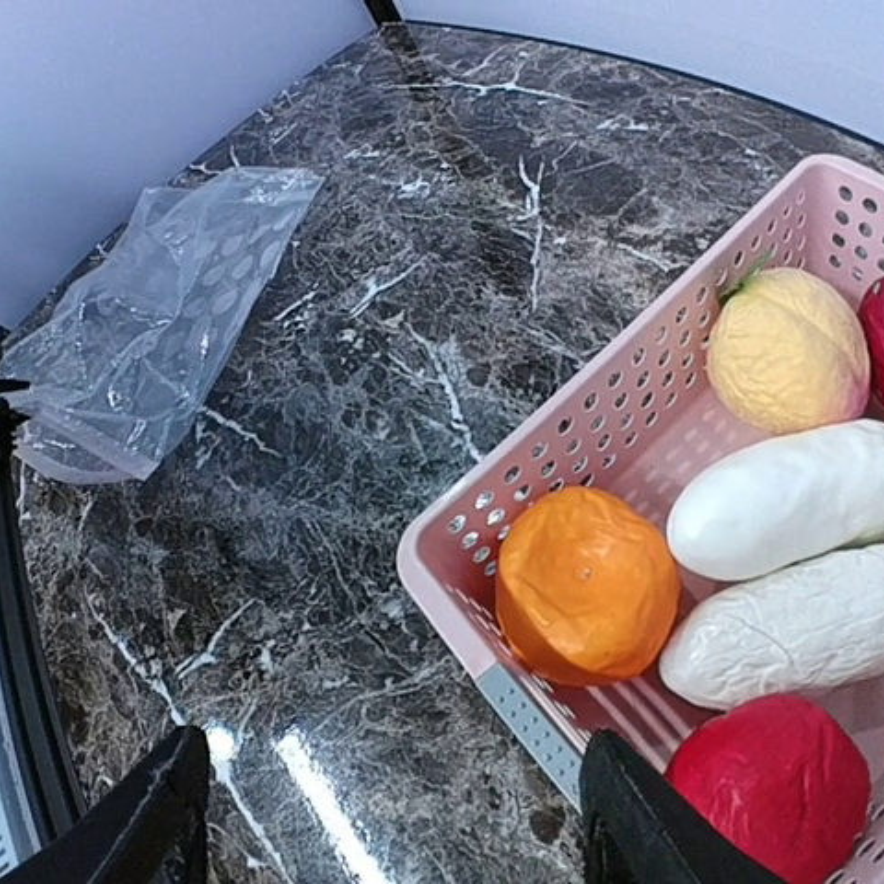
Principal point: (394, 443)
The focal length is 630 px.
Input: Could you estimate how far the food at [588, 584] is from the gripper's fingertips in each direction? Please give signed x, y, z in meters, where the axes are x right, y down, z forward.
Output: (0.073, 0.001, 0.132)
